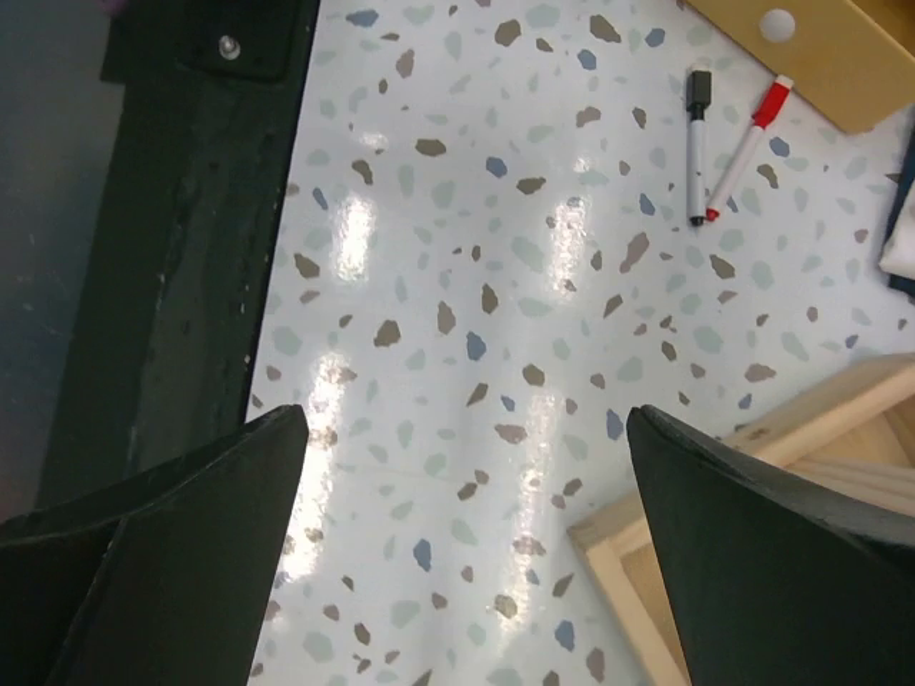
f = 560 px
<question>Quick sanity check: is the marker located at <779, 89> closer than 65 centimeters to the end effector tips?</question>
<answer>Yep.</answer>
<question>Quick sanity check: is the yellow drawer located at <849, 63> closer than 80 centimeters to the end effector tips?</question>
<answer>Yep.</answer>
